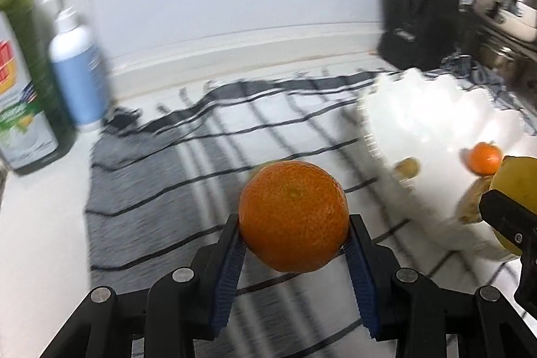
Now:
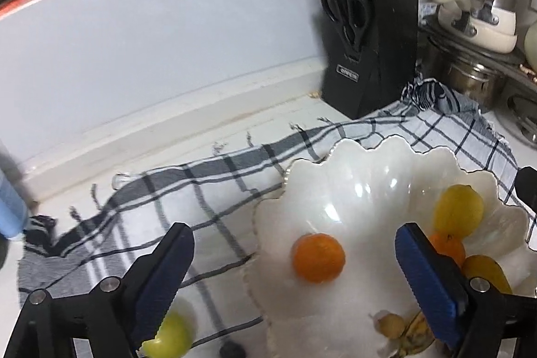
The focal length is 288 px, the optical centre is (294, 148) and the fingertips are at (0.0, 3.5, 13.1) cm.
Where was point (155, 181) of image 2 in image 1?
[249, 87]
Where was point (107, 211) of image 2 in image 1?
[204, 103]
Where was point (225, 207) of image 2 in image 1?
[315, 110]
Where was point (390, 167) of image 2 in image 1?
[446, 97]
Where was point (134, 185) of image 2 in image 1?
[231, 87]
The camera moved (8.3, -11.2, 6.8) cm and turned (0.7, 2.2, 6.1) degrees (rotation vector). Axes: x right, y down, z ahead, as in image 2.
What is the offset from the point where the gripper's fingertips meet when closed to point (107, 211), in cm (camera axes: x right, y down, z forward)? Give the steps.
Match in image 1: (204, 103)
Lens distortion: too large to triangulate
Estimated depth ≈ 27.5 cm
Right of the camera ≈ -21.5 cm
Down from the camera ≈ 7.2 cm
From the fingertips = (right, down, depth) - fingertips = (-21.5, 7.2, 27.5) - (0.0, 3.5, 13.1) = (-21.5, 3.7, 14.4) cm
If I closed now, would that point be between the fingertips? no
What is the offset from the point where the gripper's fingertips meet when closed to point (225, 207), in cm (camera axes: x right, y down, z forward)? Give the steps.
Match in image 1: (315, 110)
Lens distortion: small
Corrected for the turn = (315, 110) rotated by (-0.7, -2.2, -6.1) degrees = (300, 112)
Parallax in y = 112 - 207 = -95 px
Pixels from centre = 112 - 148 = -36 px
Depth = (focal length · move down - pixels from centre · move ahead) / parallax = (288 · (-11.2) - (-36) · 6.8) / (-95) = (-3225.6 - (-244.8)) / (-95) = -2980.8 / (-95) = 31.4 cm
Right of the camera ≈ -7.7 cm
Down from the camera ≈ 6.6 cm
From the fingertips = (right, down, depth) - fingertips = (-7.7, 6.6, 31.4) - (0.0, 3.5, 13.1) = (-7.7, 3.1, 18.3) cm
If I closed now, would that point be between the fingertips? no
